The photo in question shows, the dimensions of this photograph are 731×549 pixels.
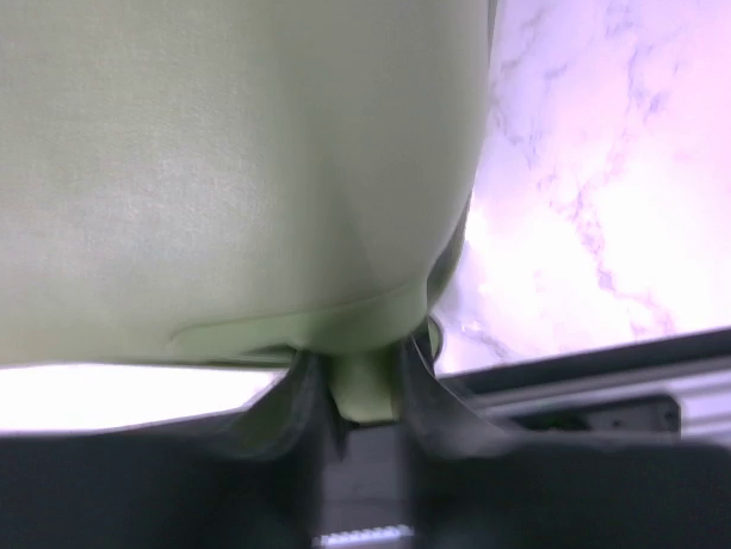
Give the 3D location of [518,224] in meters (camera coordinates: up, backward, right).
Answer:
(0.034, -0.322, 0.106)

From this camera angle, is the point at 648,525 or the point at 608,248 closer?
the point at 648,525

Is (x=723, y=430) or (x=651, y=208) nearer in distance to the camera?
(x=651, y=208)

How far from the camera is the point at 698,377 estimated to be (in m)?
0.36

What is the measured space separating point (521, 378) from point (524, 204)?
144mm

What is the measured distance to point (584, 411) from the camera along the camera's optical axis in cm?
36.6

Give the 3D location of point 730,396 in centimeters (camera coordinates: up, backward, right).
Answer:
(-9.6, -36.0, 28.7)

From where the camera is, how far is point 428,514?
79mm

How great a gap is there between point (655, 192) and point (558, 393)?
0.17 m

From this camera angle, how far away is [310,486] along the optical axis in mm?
104

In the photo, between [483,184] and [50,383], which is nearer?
[483,184]

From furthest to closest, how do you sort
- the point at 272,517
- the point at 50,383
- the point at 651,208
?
1. the point at 50,383
2. the point at 651,208
3. the point at 272,517

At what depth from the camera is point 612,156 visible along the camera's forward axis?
0.30 meters

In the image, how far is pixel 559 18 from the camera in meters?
0.28

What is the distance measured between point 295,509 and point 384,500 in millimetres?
372

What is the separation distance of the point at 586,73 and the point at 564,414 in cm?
25.0

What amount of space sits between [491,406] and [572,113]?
0.747ft

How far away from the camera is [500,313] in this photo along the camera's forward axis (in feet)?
1.14

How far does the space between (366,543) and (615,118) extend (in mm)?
417

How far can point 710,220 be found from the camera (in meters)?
0.31

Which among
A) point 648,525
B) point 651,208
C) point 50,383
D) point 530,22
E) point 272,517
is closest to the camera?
point 648,525

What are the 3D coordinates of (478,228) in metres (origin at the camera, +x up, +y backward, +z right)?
(0.032, -0.325, 0.079)

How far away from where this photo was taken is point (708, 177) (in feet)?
0.99
